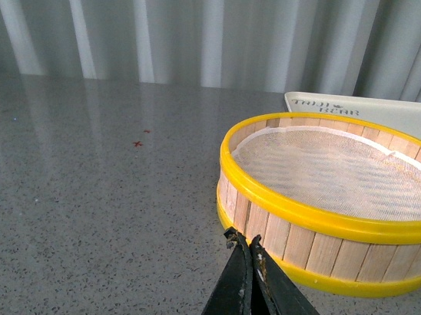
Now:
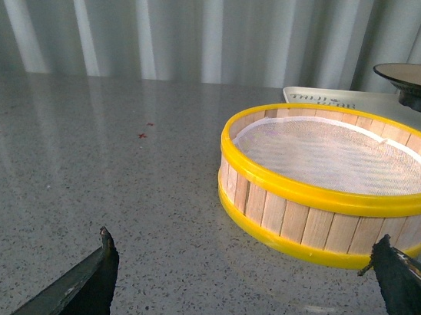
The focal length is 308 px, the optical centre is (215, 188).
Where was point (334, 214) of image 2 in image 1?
[342, 240]
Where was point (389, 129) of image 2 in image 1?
[397, 141]
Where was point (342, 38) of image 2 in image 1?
[345, 43]
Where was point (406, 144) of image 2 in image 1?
[416, 158]
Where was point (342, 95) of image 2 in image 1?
[345, 101]
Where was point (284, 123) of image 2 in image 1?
[287, 132]
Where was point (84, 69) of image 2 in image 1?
[80, 71]
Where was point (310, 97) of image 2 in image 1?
[312, 103]
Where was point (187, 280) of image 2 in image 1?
[182, 310]
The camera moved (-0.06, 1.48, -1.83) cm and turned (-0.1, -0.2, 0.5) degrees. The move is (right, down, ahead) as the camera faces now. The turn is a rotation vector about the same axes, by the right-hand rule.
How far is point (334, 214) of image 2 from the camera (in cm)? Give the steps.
Match in image 1: (342, 240)
Lens distortion: small
With the camera's turn undone = (342, 240) rotated by (0.1, 0.2, -0.5) degrees = (344, 238)
Disparity in y = 238 - 214 = 24 px
Pixels from centre = 238 - 188 = 50 px
Depth = (focal length · move down - pixels from centre · move ahead) / disparity = (308 · 1.48 - 50 · (-1.83)) / 24 = (455.84 - (-91.5)) / 24 = 547.34 / 24 = 22.8 cm
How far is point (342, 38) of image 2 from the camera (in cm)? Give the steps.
Match in image 1: (345, 43)
Lens distortion: small
With the camera's turn undone = (345, 43) rotated by (0.1, 0.2, -0.5) degrees = (345, 41)
Disparity in x = 345 - 342 = 3 px, too small to triangulate
Depth ≈ 65.4 cm
